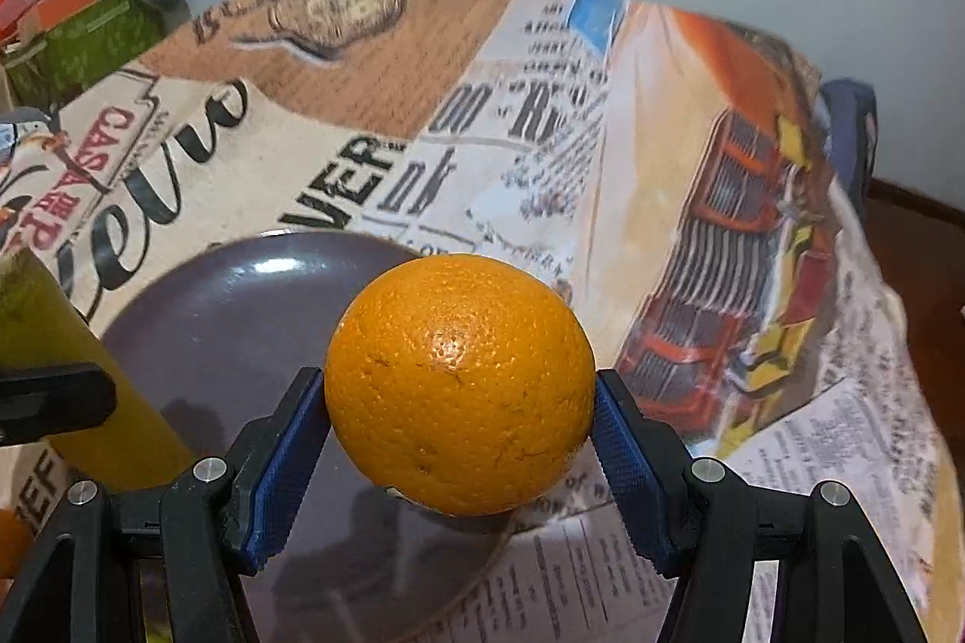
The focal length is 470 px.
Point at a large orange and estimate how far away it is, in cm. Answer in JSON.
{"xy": [458, 367], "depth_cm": 8.5}
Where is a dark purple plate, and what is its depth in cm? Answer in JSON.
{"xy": [218, 336], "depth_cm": 19.4}
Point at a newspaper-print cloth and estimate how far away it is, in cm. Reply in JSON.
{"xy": [629, 152], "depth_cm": 25.4}
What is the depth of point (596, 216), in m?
0.231
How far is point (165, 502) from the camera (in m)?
0.061
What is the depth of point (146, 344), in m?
0.180
